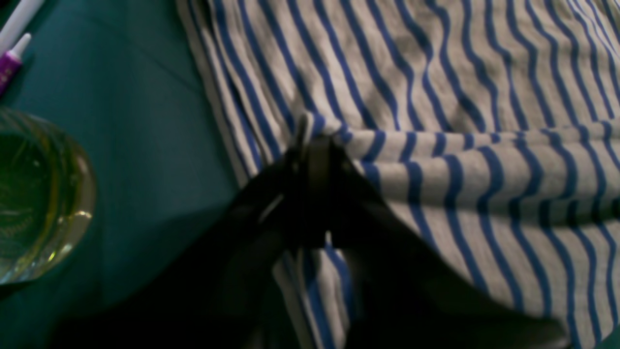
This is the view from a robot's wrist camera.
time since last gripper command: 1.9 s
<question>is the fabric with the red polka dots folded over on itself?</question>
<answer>It's folded over, but the pattern is blue stripes rather than red polka dots.</answer>
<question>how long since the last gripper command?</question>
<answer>1.9 s</answer>
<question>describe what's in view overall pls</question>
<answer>A striped cloth lies partly folded on a dark teal surface, with a clear round container at the left edge and part of a purple-and-white pen-like object at the upper left. A dark, blurry shape, likely the gripper, comes up from the bottom and reaches the cloth.</answer>
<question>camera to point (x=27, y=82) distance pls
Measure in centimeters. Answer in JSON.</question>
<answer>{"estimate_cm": 16.5}</answer>
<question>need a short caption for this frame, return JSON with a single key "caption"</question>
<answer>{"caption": "Dark gripper at a folded striped cloth on a teal surface"}</answer>
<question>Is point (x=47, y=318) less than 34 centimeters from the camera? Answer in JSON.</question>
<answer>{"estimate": true}</answer>
